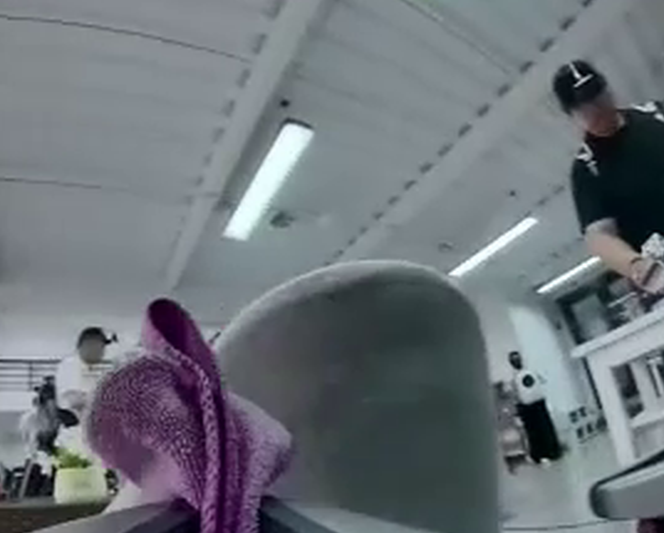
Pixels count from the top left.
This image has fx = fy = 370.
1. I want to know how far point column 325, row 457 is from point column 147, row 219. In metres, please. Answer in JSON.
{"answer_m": 3.36}
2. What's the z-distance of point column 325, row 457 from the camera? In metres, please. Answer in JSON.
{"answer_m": 0.19}
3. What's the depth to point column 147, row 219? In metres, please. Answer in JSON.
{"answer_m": 3.08}
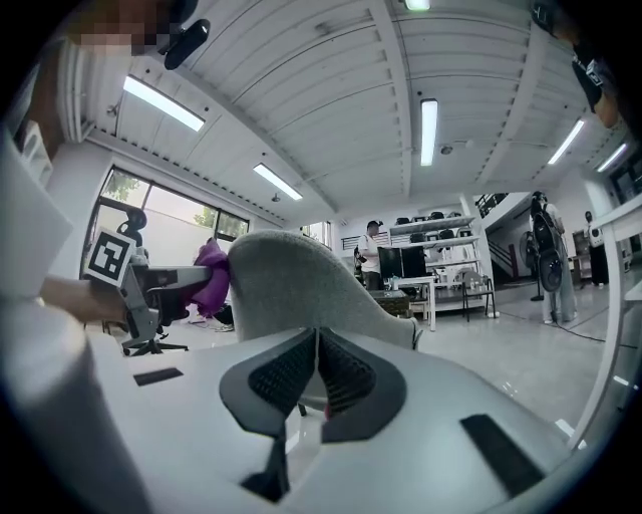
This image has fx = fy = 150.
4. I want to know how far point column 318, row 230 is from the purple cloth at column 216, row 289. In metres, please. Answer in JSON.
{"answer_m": 6.12}
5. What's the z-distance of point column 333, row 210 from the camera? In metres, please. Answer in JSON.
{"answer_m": 4.06}
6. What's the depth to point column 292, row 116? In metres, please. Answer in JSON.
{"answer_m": 1.65}
